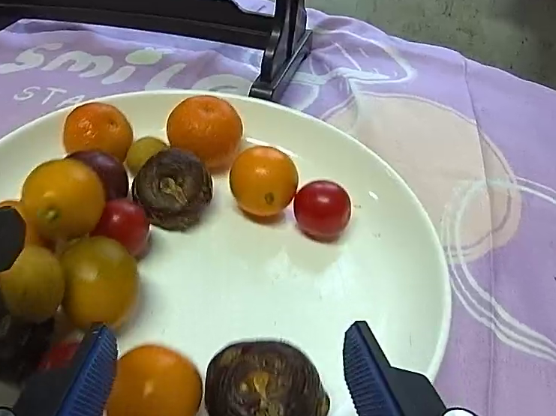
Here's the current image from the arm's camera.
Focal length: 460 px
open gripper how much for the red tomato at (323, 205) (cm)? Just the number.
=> 3.0
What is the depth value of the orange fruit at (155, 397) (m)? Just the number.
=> 0.146
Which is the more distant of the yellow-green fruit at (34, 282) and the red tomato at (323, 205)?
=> red tomato
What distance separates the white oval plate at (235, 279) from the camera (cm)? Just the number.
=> 22.7
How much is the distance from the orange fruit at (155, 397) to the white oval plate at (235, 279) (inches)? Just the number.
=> 3.6
